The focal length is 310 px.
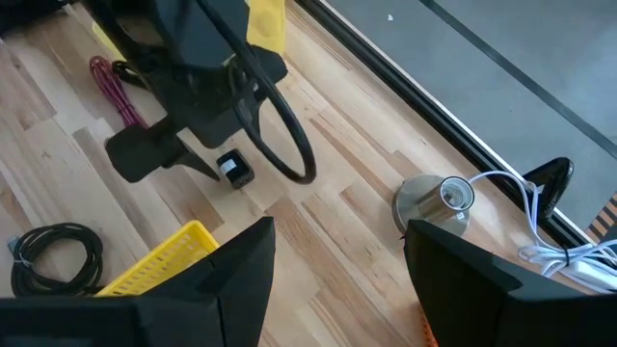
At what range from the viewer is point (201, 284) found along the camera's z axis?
0.061 metres

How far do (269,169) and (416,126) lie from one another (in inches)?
9.22

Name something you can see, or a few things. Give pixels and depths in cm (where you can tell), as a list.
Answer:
- white cord [534, 216]
- grey metal cone [439, 201]: 36.1 cm
- white label [231, 165]: 37.8 cm

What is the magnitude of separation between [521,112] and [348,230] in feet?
5.415

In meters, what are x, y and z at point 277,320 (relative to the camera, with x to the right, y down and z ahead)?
(-0.042, 0.167, 0.359)

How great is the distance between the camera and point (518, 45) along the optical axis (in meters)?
1.833

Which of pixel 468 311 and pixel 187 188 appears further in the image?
pixel 187 188

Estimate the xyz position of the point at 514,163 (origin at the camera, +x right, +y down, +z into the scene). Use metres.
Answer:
(0.960, -0.060, 1.483)

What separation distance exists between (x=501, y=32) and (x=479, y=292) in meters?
2.295

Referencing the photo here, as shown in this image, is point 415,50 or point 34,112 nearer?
point 34,112

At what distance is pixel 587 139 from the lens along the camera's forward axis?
1.580m

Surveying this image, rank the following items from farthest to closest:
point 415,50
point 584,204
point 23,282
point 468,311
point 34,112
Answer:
1. point 415,50
2. point 584,204
3. point 34,112
4. point 23,282
5. point 468,311

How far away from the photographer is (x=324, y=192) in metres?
0.426

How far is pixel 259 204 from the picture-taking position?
41.0 centimetres

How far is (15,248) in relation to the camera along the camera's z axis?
1.149ft

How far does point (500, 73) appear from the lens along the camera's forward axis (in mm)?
1729

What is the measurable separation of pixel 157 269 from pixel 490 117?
170.3cm

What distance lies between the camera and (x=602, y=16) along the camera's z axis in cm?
198.2
